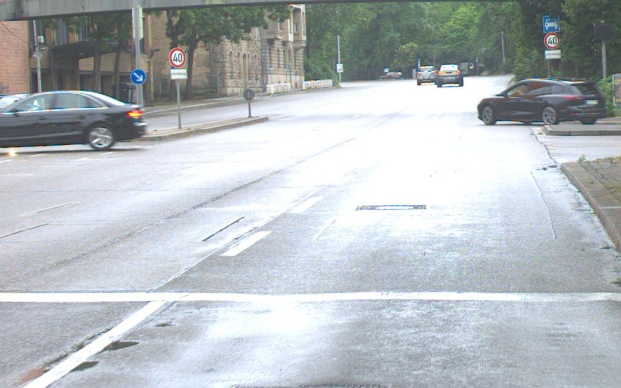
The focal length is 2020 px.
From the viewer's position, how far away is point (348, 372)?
10378mm

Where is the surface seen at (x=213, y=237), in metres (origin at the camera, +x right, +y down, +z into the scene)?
(-0.93, 0.41, 19.44)

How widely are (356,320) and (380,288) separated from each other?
1982mm

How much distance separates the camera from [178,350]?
37.5 ft

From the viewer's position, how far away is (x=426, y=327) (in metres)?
12.4

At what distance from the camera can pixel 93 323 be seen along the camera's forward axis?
42.0ft

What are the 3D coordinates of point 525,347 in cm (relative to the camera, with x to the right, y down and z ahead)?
(122, 87, 1148)

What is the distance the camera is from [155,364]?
35.6ft

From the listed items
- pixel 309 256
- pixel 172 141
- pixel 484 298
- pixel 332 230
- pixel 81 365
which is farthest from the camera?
pixel 172 141

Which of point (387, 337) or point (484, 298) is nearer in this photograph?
point (387, 337)

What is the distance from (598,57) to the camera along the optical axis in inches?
2794

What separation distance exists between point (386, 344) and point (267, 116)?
59526 mm

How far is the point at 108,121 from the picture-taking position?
4658 centimetres

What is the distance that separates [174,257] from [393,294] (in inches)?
145

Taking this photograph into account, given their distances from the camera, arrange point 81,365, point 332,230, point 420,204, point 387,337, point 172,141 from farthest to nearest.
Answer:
point 172,141
point 420,204
point 332,230
point 387,337
point 81,365

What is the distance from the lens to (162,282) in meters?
15.1

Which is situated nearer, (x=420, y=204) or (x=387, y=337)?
(x=387, y=337)

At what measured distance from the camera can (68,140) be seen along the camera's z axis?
1839 inches

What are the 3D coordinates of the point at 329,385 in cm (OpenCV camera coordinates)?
(9, 95, 1008)

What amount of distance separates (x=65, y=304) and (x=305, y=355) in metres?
3.06

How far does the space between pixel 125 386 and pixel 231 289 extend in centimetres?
472

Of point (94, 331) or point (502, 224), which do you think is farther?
point (502, 224)

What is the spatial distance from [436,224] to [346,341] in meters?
9.15
